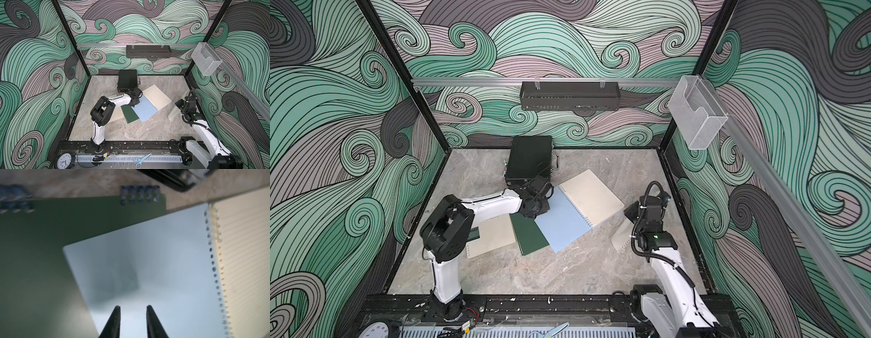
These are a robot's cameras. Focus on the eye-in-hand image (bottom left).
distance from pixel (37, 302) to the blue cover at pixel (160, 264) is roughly 14 centimetres
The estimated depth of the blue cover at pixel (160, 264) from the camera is 12 centimetres.
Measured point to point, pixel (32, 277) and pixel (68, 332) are 6 centimetres apart.
